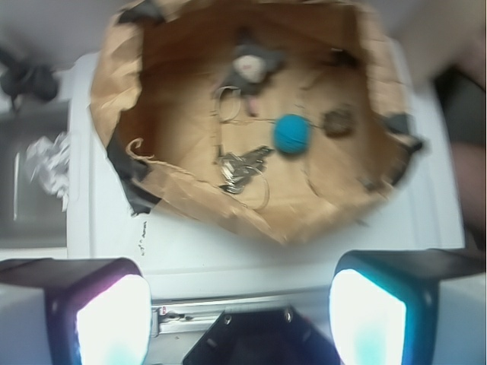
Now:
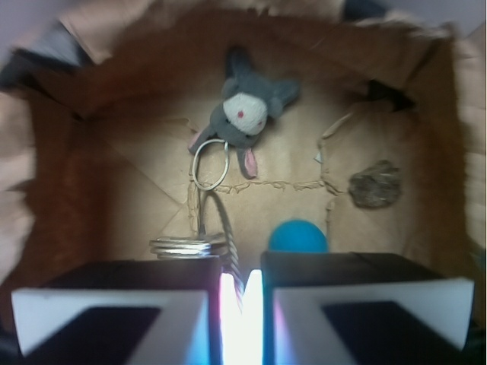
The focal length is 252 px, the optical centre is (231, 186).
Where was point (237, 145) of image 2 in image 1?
[244, 91]
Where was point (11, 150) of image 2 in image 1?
[129, 57]
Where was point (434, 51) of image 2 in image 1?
[351, 15]
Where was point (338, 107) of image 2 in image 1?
[313, 71]
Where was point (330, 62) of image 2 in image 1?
[305, 39]
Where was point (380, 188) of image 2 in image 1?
[339, 119]
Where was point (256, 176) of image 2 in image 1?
[258, 115]
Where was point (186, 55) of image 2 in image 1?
[213, 31]
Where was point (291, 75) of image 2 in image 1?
[281, 49]
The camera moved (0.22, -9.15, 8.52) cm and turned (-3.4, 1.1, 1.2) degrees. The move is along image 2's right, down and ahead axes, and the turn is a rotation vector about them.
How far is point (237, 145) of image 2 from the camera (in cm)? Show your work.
Same point in image 1: (244, 91)
Lens distortion: small
With the camera's turn undone = (244, 91) rotated by (3.4, -1.1, -1.2) degrees = (237, 73)
Parallax in y = 73 - 145 = -72 px
Pixels from centre = 73 - 186 = -113 px
Depth = (focal length × move down - pixels from centre × move ahead) / parallax = (252 × (-9.15) - (-113) × 8.52) / (-72) = (-2305.8 - (-962.76)) / (-72) = -1343.04 / (-72) = 18.7 cm
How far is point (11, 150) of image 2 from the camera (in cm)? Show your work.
Same point in image 1: (129, 57)
Lens distortion: too large to triangulate
Depth by eye ≈ 8.9 cm
